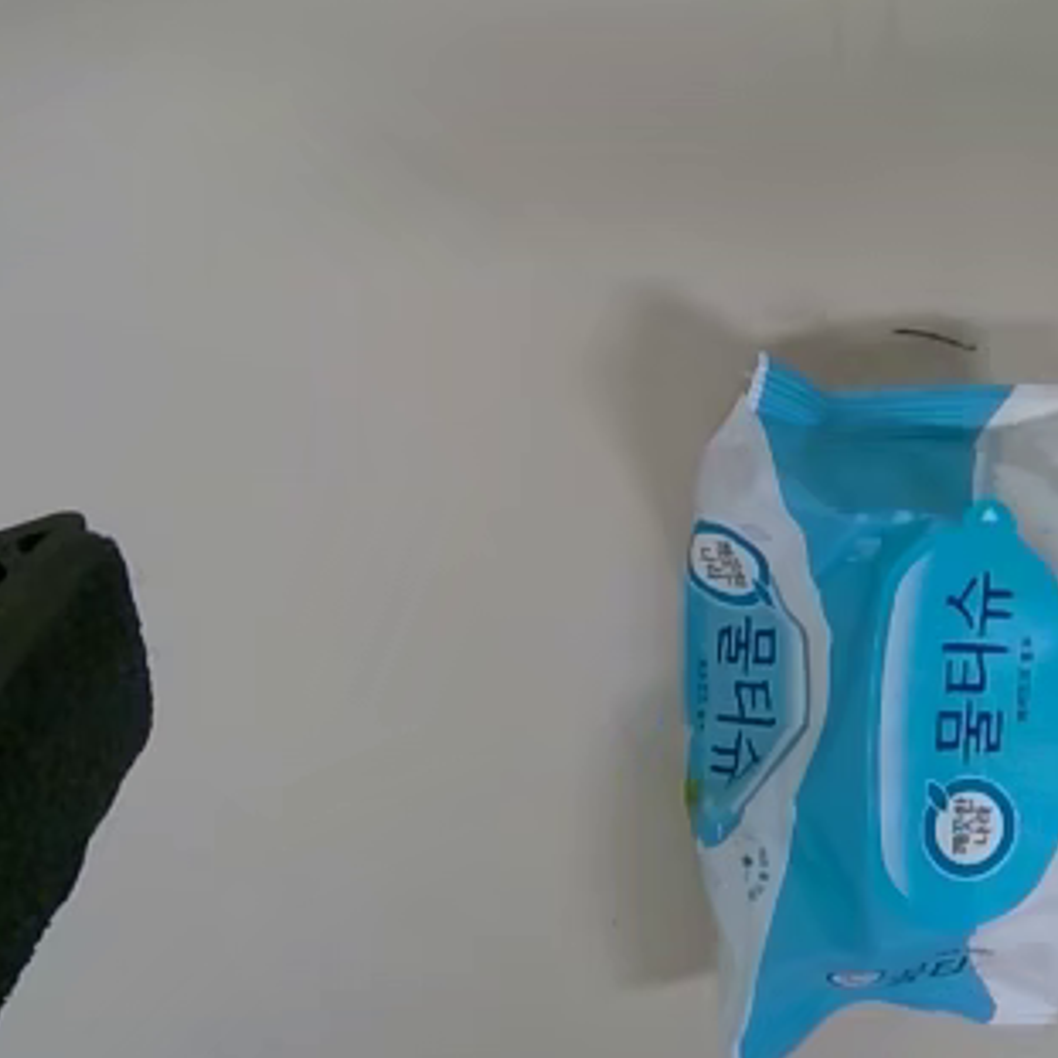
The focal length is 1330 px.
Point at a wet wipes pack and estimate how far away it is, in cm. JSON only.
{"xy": [903, 546], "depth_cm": 25.3}
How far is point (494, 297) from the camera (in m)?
0.283
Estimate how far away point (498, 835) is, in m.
0.277
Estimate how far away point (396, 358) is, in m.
0.275
